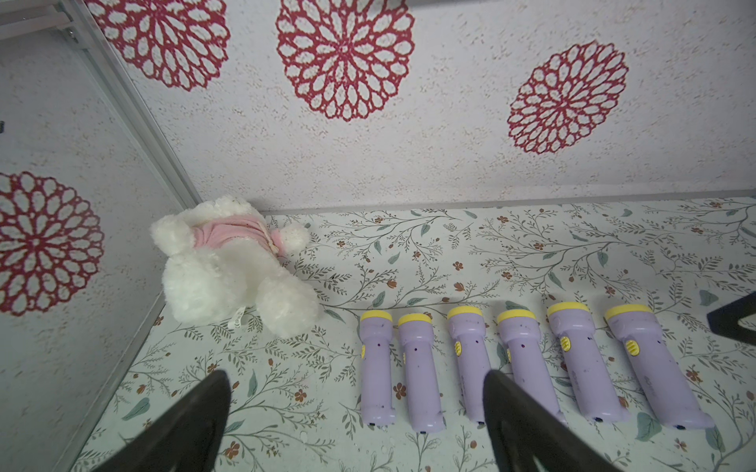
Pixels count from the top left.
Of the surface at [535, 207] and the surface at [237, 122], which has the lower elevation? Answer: Of the surface at [535, 207] and the surface at [237, 122], the surface at [535, 207] is lower.
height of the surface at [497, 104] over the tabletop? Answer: Relative to the tabletop, the height of the surface at [497, 104] is 17.1 cm.
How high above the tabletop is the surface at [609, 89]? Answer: Relative to the tabletop, the height of the surface at [609, 89] is 18.0 cm.
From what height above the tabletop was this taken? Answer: The lens's height over the tabletop is 37.2 cm.
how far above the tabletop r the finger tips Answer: The tool tip's height over the tabletop is 26.8 cm.
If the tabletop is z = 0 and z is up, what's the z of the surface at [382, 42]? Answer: The surface at [382, 42] is 26.9 cm above the tabletop.
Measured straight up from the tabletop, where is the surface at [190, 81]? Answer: The surface at [190, 81] is 24.5 cm above the tabletop.
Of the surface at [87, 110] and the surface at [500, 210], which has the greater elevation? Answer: The one that's higher is the surface at [87, 110].
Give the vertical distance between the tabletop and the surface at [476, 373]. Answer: Measured up from the tabletop, the surface at [476, 373] is at 3.5 cm.
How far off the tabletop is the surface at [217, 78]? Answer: The surface at [217, 78] is 24.6 cm above the tabletop.
